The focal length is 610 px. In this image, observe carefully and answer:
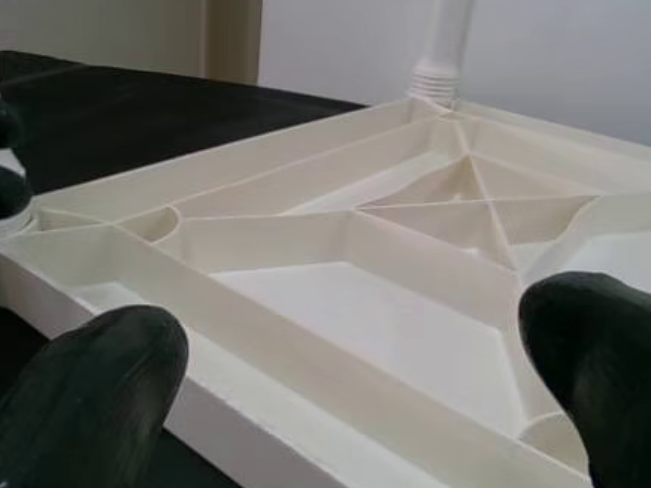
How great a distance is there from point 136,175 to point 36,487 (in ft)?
0.756

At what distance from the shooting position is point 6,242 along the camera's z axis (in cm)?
22.0

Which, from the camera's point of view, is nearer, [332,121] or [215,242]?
[215,242]

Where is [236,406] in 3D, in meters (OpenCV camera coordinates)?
(-0.024, 0.044, 0.160)

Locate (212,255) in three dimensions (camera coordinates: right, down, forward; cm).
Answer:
(-4.9, 0.5, 26.3)

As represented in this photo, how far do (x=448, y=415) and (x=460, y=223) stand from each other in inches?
5.99

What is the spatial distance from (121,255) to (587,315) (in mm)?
195

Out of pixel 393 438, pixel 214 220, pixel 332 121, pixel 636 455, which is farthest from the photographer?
pixel 332 121

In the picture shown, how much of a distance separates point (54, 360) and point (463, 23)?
0.515 meters

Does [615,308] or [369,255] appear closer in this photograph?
[615,308]

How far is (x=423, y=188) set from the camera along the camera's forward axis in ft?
1.243

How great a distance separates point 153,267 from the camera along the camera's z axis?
9.06 inches

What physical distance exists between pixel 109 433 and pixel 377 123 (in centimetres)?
39.5

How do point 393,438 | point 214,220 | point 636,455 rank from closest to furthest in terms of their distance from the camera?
1. point 636,455
2. point 393,438
3. point 214,220

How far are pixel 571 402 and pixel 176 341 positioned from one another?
6.1cm

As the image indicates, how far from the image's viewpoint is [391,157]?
1.472 ft

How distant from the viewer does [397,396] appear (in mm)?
176

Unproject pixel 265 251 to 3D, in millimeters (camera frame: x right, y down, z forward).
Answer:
(-27, 3, 271)

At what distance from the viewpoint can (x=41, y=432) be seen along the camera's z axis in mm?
61

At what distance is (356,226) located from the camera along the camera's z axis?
0.930ft

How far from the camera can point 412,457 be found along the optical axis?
17.9 cm

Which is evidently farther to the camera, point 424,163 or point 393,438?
point 424,163

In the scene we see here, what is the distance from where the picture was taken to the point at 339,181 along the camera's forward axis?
39.4 centimetres
